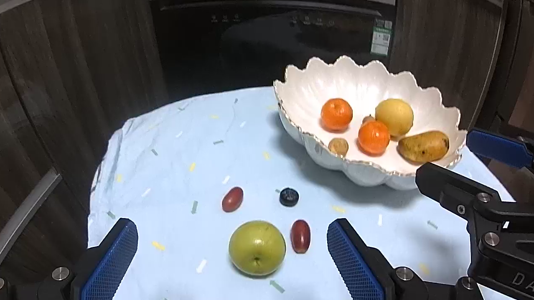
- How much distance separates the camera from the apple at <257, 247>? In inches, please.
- About 7.5 in
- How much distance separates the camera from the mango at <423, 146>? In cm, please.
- About 26.1 cm
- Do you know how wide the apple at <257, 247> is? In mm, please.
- About 47 mm
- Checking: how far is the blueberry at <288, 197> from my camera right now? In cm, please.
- About 26.6 cm
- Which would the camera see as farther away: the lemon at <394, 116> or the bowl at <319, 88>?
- The bowl
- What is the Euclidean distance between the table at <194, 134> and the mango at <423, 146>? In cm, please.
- About 32.1 cm
